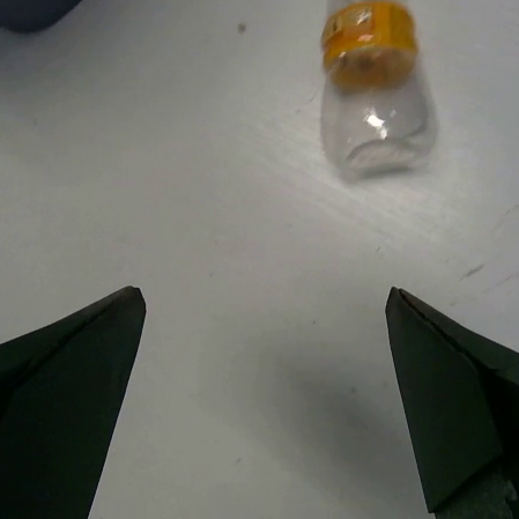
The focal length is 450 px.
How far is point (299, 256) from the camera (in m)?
0.314
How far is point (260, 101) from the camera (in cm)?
32.3
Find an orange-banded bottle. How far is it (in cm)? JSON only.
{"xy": [376, 91], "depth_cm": 29.4}
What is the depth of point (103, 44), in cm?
35.6
